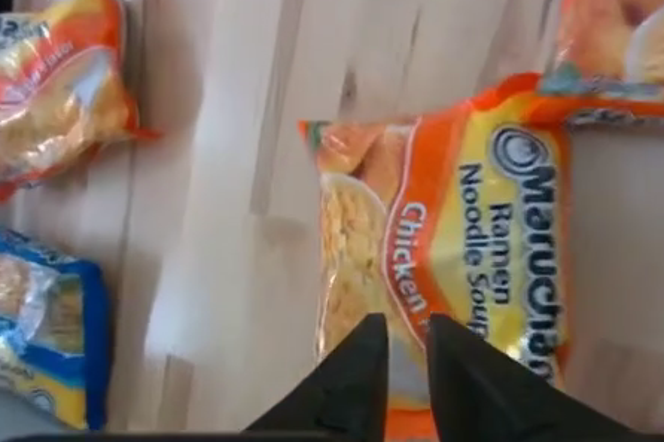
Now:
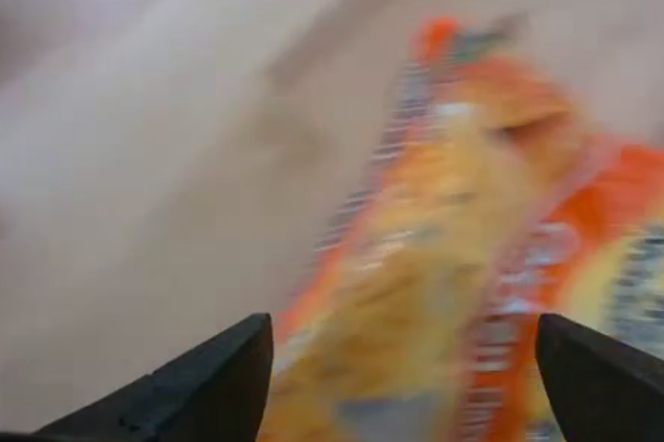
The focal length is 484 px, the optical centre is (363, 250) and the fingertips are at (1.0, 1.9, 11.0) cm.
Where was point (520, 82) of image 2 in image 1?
[350, 135]
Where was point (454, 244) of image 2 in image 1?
[357, 254]
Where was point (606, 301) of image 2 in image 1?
[461, 231]
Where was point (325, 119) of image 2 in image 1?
[290, 214]
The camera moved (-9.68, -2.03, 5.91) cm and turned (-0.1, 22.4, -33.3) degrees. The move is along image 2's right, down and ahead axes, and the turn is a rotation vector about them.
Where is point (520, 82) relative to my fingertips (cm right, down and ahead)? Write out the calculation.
In image 1: (350, 135)
Lens distortion: small
With the camera's turn undone = (350, 135) rotated by (0.1, -22.4, 33.3) degrees = (233, 84)
Disparity in x = 233 - 520 = -287 px
Pixels from centre = 233 - 363 = -130 px
Depth = (focal length * move right - pixels from centre * move ahead) / disparity = (484 * (-9.68) - (-130) * 5.91) / (-287) = (-4685.12 - (-768.3)) / (-287) = -3916.82 / (-287) = 13.6 cm
Right of the camera = (x - centre x) * depth / focal length = (520 - 363) * 13.6 / 484 = 4.4 cm
Down from the camera = (y - centre y) * depth / focal length = (82 - 250) * 13.6 / 484 = -4.7 cm
Offset = (right, down, depth) - fingertips = (4.4, -4.7, 13.6) - (1.0, 1.9, 11.0) = (3.4, -6.6, 2.6) cm
Between the fingers? no
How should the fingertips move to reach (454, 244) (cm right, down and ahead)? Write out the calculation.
In image 1: (357, 254)
Lens distortion: small
With the camera's turn undone = (357, 254) rotated by (0.1, -22.4, 33.3) degrees = (167, 192)
Disparity in x = 167 - 454 = -287 px
Pixels from centre = 167 - 363 = -196 px
Depth = (focal length * move right - pixels from centre * move ahead) / disparity = (484 * (-9.68) - (-196) * 5.91) / (-287) = (-4685.12 - (-1158.36)) / (-287) = -3526.76 / (-287) = 12.3 cm
Right of the camera = (x - centre x) * depth / focal length = (454 - 363) * 12.3 / 484 = 2.3 cm
Down from the camera = (y - centre y) * depth / focal length = (244 - 250) * 12.3 / 484 = -0.2 cm
Offset = (right, down, depth) - fingertips = (2.3, -0.2, 12.3) - (1.0, 1.9, 11.0) = (1.3, -2.1, 1.3) cm
Between the fingers? no
